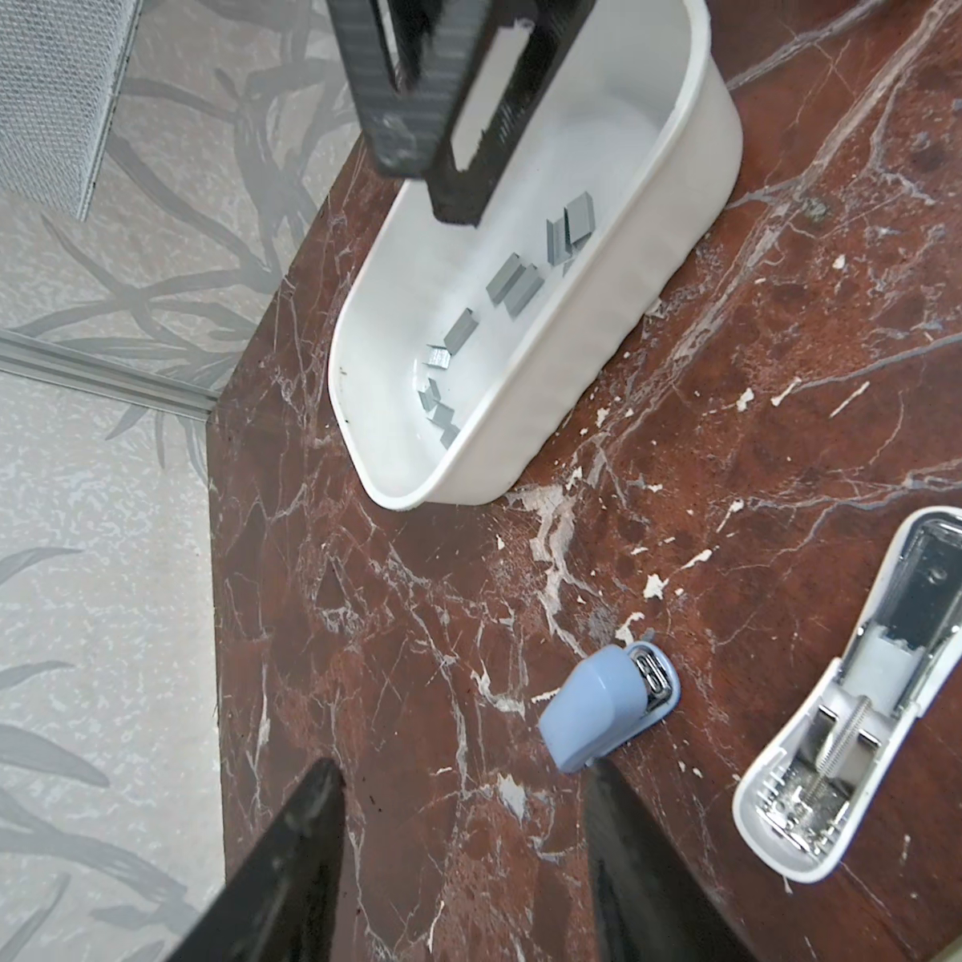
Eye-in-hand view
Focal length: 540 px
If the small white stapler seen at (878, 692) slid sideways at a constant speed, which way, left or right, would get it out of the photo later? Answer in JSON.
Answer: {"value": "left"}
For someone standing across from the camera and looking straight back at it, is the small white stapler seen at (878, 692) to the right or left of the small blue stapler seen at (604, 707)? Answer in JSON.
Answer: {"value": "left"}
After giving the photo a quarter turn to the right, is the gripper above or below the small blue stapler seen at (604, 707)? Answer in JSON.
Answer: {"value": "above"}
